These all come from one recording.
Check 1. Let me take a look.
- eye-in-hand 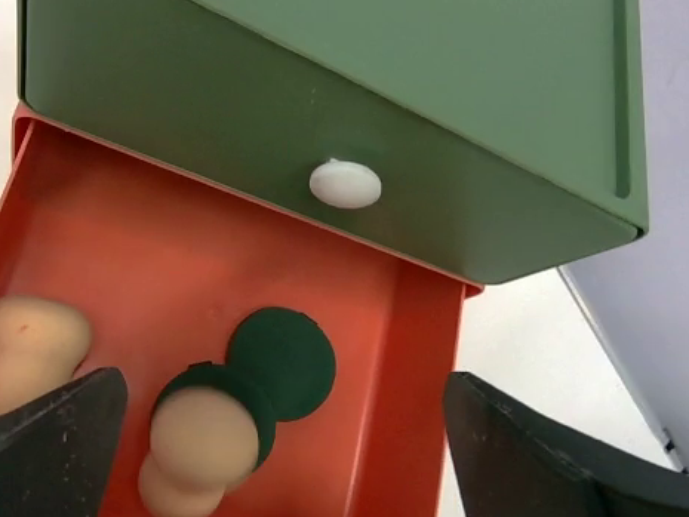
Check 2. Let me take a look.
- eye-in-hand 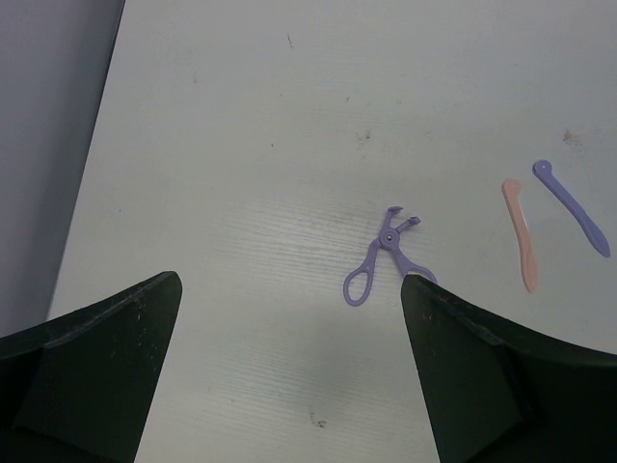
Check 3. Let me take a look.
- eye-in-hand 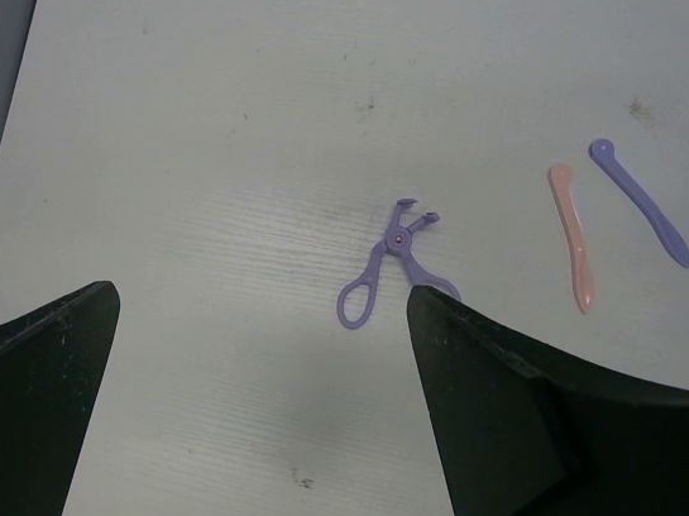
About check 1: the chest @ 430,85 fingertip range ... 8.4 centimetres
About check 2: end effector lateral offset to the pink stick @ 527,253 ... right: 21.0 centimetres
